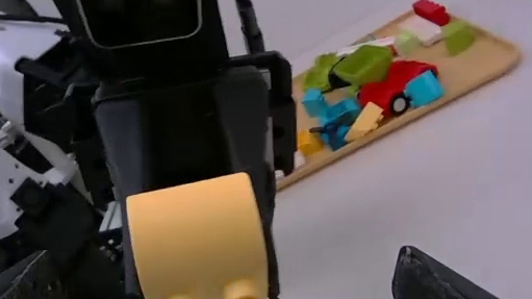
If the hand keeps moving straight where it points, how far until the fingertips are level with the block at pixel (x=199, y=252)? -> That'd be 0.7 cm.
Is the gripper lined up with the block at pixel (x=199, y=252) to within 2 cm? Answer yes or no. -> yes
